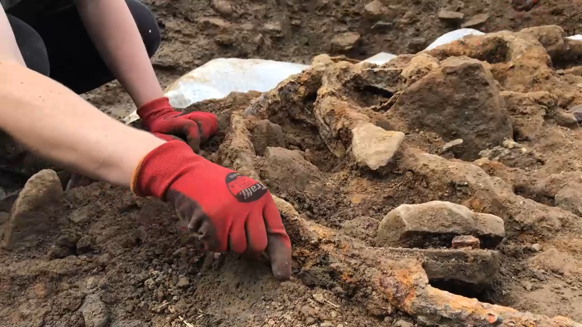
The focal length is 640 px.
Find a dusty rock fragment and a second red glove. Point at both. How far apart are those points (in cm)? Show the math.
Dusty rock fragment: pixel (437, 224), depth: about 68.2 cm
Second red glove: pixel (216, 203), depth: about 63.3 cm
Gap in the image plane: about 23.0 cm
Depth gap = 68.2 - 63.3 = 4.9 cm
Straight-line distance = sqrt(gap in the image plane^2 + depth gap^2) = sqrt(23.0^2 + 4.9^2) = 23.5 cm
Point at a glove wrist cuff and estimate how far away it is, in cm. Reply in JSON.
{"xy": [161, 169], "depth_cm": 64.6}
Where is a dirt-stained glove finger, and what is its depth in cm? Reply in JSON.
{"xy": [277, 242], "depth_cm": 66.5}
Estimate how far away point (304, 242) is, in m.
0.695
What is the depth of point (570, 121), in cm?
99.5
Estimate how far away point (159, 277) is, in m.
0.705
